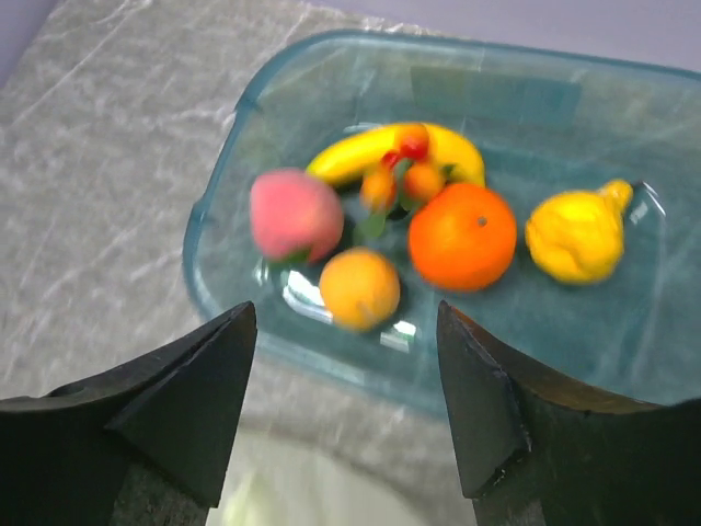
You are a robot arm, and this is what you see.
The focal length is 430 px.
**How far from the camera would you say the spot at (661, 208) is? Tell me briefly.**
Estimated at 327 mm.

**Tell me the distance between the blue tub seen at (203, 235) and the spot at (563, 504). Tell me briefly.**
The distance is about 296 mm.

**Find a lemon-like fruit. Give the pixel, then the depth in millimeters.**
(575, 232), 278 mm

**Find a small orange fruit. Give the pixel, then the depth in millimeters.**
(360, 287), 299 mm

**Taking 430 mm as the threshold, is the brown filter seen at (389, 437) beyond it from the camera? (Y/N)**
I don't see the brown filter anywhere in the frame.

